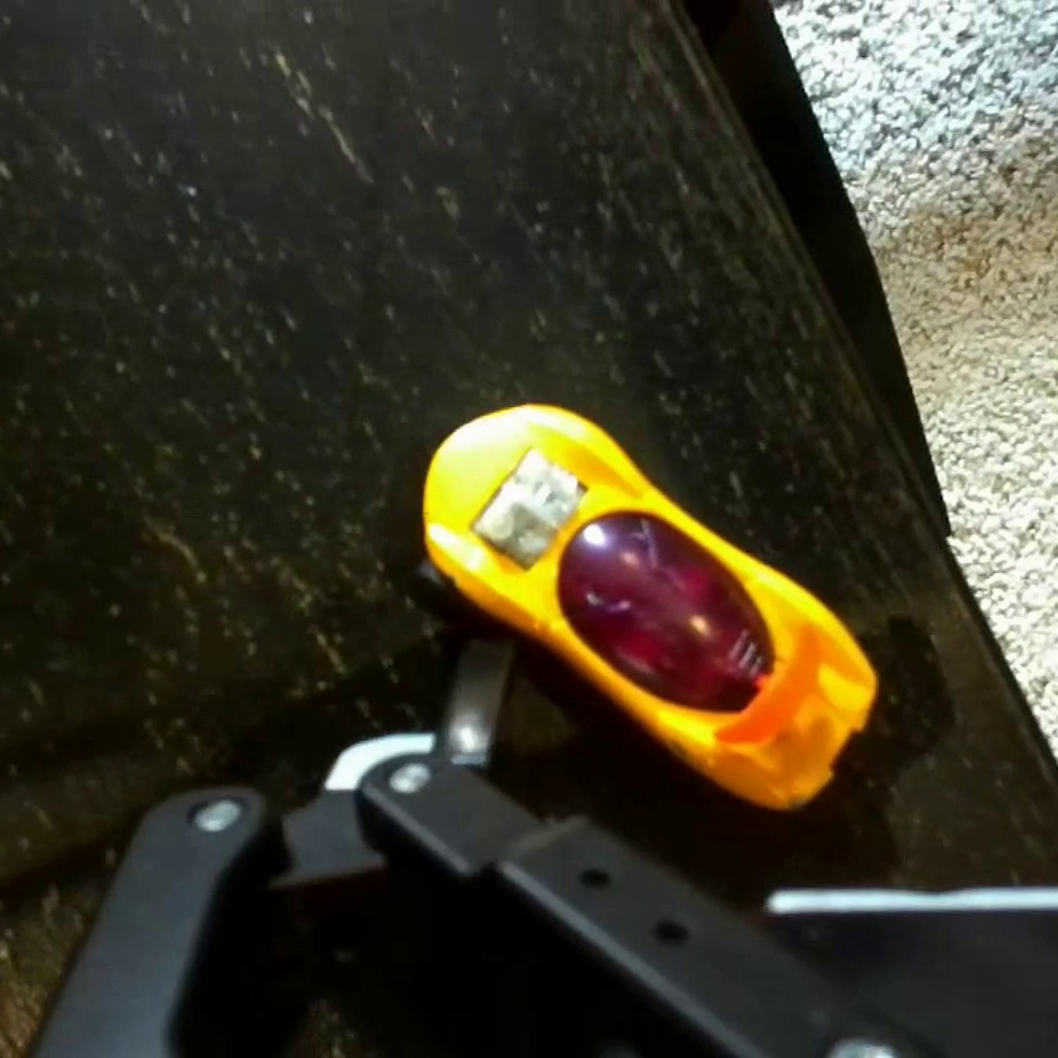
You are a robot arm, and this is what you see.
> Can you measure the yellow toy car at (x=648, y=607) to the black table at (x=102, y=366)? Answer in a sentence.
I get 84 mm.
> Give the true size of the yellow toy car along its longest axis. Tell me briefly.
About 72 mm, I think.
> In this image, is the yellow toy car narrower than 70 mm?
yes
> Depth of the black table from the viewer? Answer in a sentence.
Its depth is about 152 mm.
